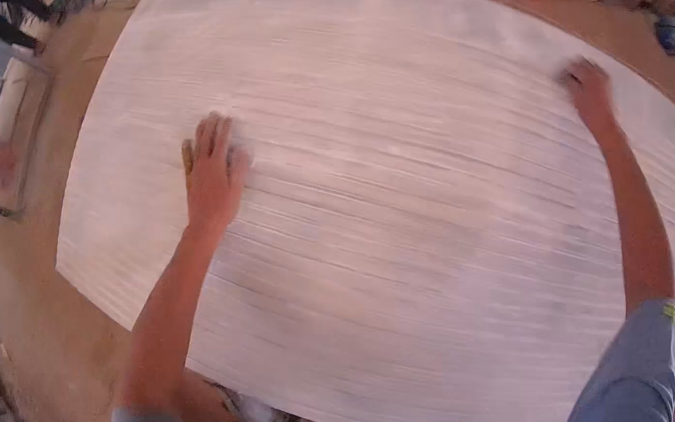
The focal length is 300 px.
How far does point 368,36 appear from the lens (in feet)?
1.274

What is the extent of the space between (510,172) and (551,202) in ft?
0.269

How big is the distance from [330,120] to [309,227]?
0.147 metres

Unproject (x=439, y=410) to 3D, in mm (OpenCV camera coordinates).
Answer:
(153, 310, 365)

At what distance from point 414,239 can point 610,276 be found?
0.356m

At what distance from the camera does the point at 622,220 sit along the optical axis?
0.248m

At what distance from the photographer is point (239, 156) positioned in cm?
40.5

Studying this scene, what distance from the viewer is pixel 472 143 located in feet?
1.204

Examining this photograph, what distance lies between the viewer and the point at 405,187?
376 mm

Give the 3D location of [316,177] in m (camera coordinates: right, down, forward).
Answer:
(-0.028, -0.044, 0.392)

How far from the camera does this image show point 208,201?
38.3 centimetres

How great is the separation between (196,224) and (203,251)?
1.55 inches

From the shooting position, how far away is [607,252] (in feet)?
1.081

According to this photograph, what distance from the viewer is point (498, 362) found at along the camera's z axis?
1.140 ft

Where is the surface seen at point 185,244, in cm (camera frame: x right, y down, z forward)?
(-20.0, 4.6, 35.4)

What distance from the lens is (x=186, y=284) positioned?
0.321m

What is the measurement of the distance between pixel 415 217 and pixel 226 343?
329 mm

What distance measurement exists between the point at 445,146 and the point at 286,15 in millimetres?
327

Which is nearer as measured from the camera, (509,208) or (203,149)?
(509,208)
